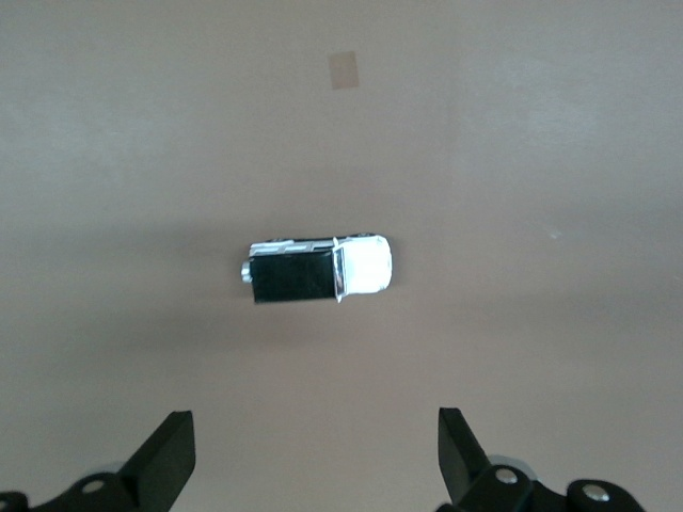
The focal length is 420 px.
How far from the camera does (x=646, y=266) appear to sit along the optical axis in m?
0.393

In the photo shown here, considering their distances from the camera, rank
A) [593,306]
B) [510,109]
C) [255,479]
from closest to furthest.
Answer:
[510,109] < [593,306] < [255,479]

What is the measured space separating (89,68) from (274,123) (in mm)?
168

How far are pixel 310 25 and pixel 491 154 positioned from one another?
0.194 meters

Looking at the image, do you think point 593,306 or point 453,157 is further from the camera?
point 593,306

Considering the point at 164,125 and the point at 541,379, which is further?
the point at 541,379

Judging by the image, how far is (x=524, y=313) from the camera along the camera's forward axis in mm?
404

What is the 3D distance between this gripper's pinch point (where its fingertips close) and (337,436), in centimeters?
29.9

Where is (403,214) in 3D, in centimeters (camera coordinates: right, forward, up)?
(5.5, 38.5, 4.2)

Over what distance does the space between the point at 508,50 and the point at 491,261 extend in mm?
186

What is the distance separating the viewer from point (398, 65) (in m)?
0.356

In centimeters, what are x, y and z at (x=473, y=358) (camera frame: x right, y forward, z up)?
(12.9, 41.5, -9.9)

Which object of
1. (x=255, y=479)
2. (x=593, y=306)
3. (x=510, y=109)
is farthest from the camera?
(x=255, y=479)

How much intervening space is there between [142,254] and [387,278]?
235 millimetres

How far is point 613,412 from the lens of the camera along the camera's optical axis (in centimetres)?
42.7

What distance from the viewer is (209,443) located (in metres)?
0.440

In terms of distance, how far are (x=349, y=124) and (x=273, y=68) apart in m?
0.081

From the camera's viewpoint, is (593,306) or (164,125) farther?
(593,306)

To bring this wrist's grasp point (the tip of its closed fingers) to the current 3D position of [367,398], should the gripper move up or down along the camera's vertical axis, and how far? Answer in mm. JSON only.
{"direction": "down", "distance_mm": 80}

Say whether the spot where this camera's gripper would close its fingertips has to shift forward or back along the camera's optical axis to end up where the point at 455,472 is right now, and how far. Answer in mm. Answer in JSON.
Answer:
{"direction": "back", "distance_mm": 39}

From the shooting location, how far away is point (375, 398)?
42.6 centimetres

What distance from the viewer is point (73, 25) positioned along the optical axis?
13.83 inches

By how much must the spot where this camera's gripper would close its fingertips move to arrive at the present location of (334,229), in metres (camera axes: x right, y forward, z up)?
(0.001, 0.225, 0.091)

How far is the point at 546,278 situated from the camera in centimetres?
39.6

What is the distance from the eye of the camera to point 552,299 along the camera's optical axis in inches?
15.78

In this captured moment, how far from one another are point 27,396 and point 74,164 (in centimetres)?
25.0

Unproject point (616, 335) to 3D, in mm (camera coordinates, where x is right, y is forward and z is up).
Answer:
(270, 408, -75)
